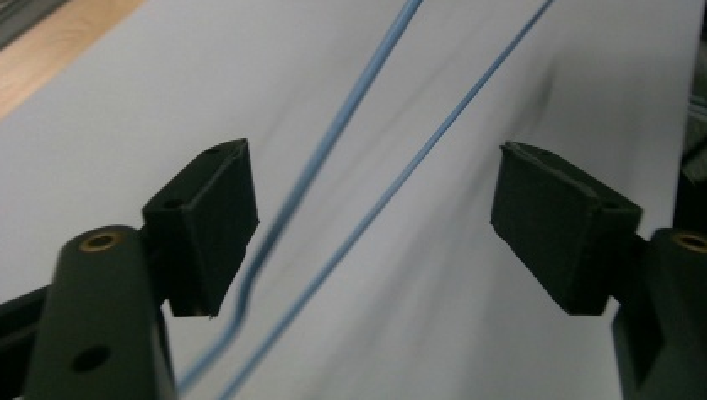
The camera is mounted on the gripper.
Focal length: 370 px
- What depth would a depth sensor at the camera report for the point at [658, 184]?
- Roughly 27.3 cm from the viewpoint.
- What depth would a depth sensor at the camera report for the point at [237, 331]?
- Roughly 22.5 cm from the viewpoint.
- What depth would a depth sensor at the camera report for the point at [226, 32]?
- Roughly 34.2 cm from the viewpoint.
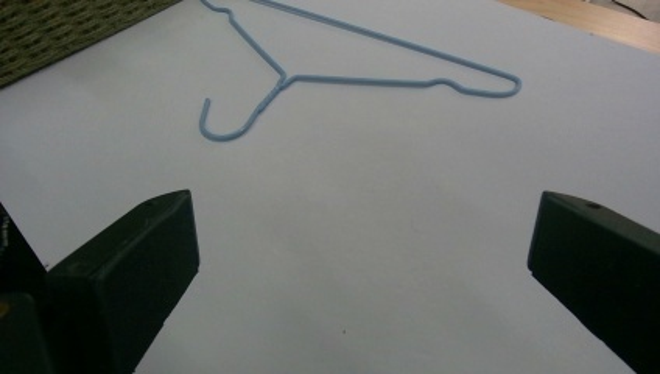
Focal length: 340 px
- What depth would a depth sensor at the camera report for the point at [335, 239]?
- Roughly 24.3 cm from the viewpoint.
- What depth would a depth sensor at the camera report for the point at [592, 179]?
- Roughly 25.9 cm from the viewpoint.
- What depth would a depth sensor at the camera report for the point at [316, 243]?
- Roughly 24.2 cm from the viewpoint.
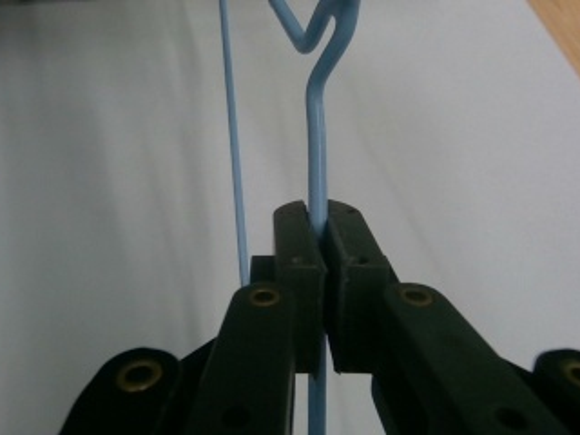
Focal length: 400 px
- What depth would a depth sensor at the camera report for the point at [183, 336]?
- Roughly 23.3 cm from the viewpoint.
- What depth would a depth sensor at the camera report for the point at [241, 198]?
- Roughly 27.1 cm from the viewpoint.
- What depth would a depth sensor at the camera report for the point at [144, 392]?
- Roughly 5.3 cm from the viewpoint.
